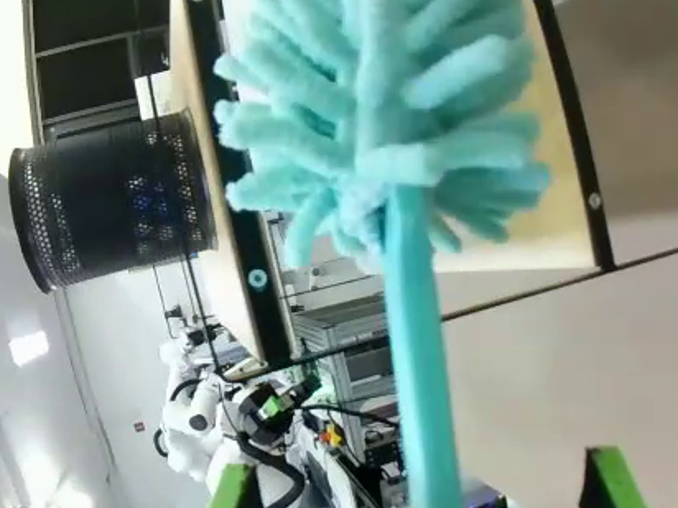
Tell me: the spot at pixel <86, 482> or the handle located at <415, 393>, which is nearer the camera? handle located at <415, 393>
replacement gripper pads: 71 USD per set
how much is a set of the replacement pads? 71 USD per set
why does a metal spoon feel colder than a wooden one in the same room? Metal conducts heat away from your hand faster than wood does.
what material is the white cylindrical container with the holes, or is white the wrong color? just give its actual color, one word Black
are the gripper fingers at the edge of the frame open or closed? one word Open
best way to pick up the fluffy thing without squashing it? Grip it by its smooth handle and keep the jaws off the soft strands.
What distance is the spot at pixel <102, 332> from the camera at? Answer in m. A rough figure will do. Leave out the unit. 5.7
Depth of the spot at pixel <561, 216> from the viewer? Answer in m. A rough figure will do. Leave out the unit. 0.3
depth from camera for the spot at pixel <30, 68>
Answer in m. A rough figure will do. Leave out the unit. 4.8
